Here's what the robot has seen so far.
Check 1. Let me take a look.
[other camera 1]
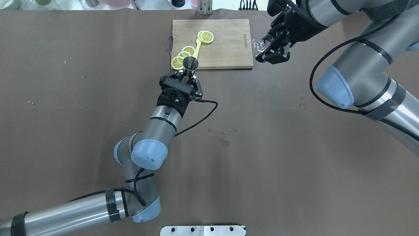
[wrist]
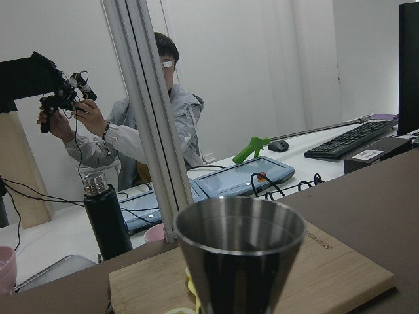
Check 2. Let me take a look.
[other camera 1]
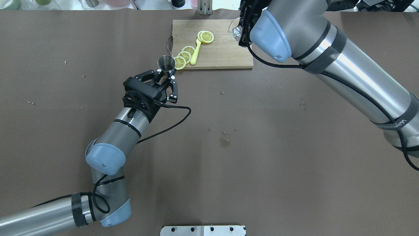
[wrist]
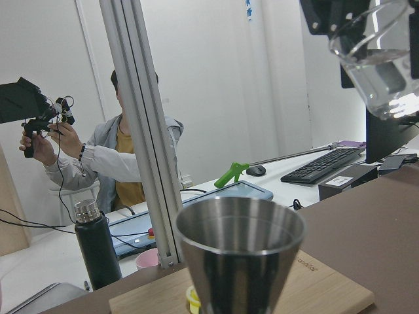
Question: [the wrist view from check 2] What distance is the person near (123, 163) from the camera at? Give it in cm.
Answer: approximately 118.8 centimeters

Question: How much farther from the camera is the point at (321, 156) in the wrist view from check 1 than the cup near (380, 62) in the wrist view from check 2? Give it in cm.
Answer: 89.4 centimeters

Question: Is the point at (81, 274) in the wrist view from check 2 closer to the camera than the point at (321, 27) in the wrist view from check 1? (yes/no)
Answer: yes

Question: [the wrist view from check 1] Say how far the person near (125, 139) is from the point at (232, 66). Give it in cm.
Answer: approximately 170.5 centimeters

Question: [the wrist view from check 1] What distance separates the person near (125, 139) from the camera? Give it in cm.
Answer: approximately 113.0 centimeters

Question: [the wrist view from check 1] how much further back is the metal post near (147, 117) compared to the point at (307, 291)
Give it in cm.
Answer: approximately 13.3 centimeters

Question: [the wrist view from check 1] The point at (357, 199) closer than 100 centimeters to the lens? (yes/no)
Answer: yes

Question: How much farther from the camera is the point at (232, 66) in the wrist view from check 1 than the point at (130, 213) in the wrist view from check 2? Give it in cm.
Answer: 141.1 centimeters

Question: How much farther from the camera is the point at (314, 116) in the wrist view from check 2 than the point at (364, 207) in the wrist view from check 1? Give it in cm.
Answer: 178.9 centimeters

